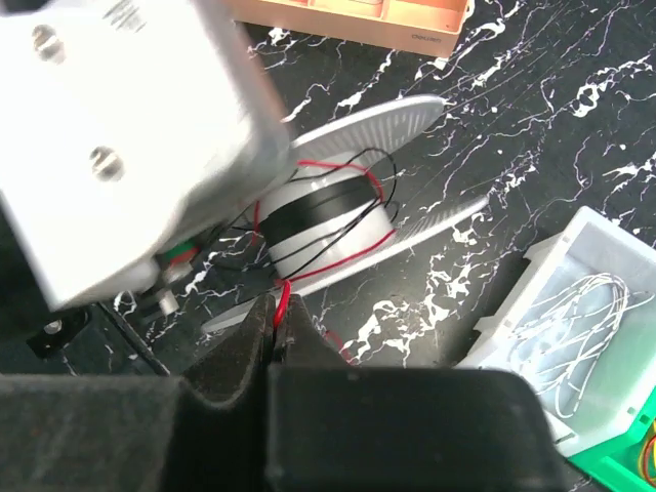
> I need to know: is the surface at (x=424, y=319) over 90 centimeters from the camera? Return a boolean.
false
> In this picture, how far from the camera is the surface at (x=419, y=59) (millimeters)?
about 507 millimeters
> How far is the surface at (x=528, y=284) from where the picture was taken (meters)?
about 0.388 meters
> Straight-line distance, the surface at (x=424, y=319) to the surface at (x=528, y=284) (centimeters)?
about 10.6 centimeters
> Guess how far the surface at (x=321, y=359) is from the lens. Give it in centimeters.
about 8.6 centimeters
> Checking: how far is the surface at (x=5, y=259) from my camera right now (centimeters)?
about 11.6 centimeters
